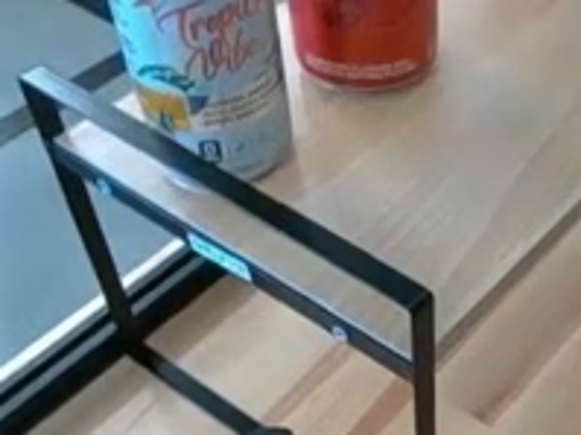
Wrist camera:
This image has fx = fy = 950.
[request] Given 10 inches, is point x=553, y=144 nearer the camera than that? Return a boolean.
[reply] False
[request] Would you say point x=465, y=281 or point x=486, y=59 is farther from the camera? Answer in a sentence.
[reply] In this photo, of point x=465, y=281 and point x=486, y=59, the more distant one is point x=486, y=59.
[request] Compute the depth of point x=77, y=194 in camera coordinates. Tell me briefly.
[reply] The distance from the camera to point x=77, y=194 is 18.2 inches.
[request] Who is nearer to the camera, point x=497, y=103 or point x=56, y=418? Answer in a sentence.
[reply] Point x=497, y=103 and point x=56, y=418 differ in depth, and the closer of them is point x=497, y=103.
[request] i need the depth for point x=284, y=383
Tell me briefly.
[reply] In camera coordinates, point x=284, y=383 has a depth of 20.1 inches.
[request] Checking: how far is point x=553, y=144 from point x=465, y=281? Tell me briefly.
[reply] distance from point x=553, y=144 to point x=465, y=281 is roughly 3.6 inches
